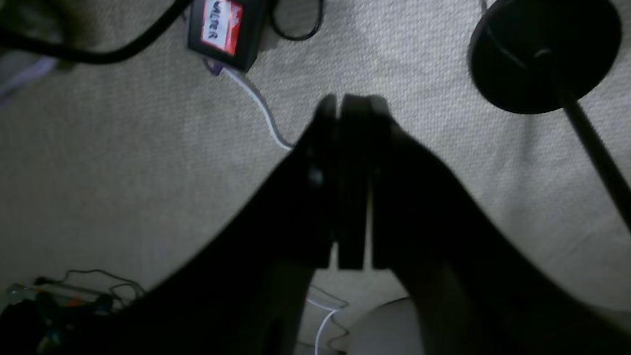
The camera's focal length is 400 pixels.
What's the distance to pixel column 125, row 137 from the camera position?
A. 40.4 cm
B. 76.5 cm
B. 76.5 cm

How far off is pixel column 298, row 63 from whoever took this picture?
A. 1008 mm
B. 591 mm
B. 591 mm

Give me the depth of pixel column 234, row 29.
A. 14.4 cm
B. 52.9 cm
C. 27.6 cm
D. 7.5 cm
B. 52.9 cm

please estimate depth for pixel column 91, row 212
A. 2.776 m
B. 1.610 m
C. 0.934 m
C. 0.934 m

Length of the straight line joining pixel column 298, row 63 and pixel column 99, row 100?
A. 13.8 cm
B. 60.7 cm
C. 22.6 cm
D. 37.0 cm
D. 37.0 cm

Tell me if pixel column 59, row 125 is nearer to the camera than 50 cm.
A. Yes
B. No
B. No

